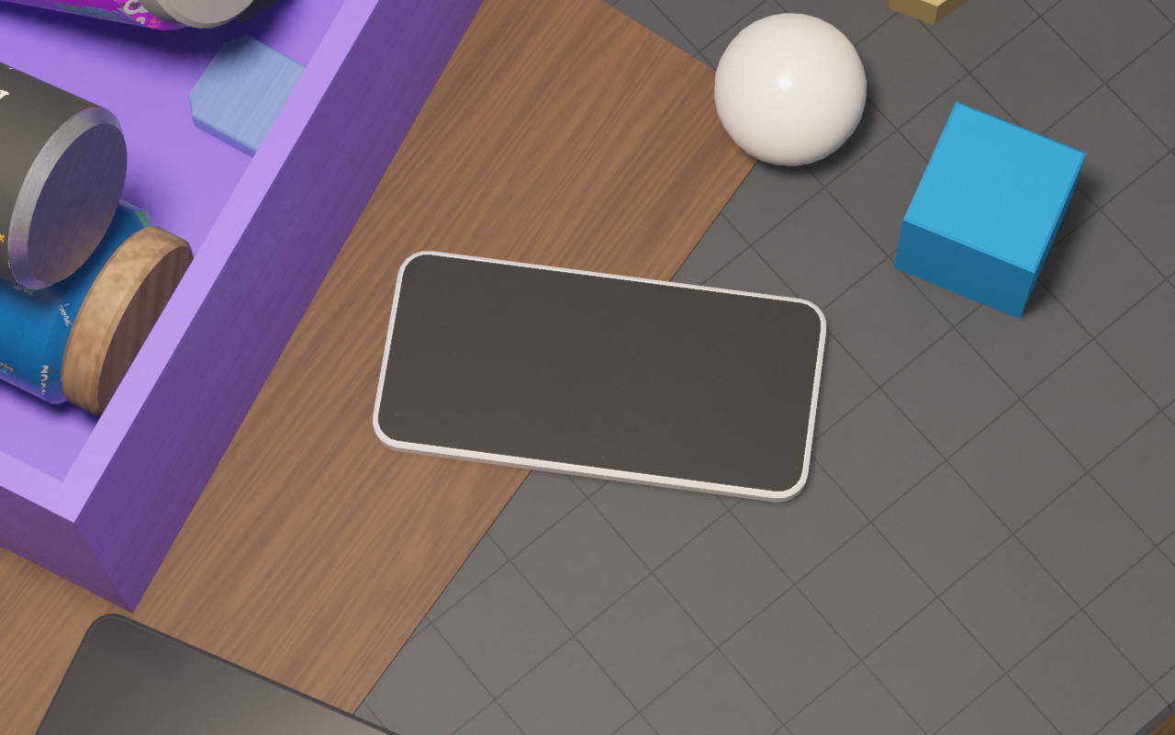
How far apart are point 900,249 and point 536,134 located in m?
0.148

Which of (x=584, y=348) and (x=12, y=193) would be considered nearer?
(x=12, y=193)

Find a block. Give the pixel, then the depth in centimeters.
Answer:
(988,209), 111.4 centimeters

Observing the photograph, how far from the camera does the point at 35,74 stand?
3.902 feet

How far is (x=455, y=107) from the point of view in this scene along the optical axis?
1184 millimetres

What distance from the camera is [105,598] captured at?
1123mm

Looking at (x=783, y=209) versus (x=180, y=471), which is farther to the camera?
(x=783, y=209)

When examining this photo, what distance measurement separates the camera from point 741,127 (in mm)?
1138

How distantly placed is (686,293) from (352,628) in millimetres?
175

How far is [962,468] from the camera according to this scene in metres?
1.135

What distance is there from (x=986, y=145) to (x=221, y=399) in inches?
11.46

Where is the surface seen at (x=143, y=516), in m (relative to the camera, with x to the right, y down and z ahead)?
(-0.155, 0.052, 1.080)

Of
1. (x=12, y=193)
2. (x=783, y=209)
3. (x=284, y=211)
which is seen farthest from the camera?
(x=783, y=209)

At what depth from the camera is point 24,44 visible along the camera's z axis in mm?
1194

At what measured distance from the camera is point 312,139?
1.068 meters

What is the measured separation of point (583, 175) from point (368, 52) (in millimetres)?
123

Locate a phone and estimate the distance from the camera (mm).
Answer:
(601, 376), 1139 mm

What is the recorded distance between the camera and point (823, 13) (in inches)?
47.08

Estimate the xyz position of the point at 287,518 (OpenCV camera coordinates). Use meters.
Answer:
(-0.110, 0.055, 1.133)
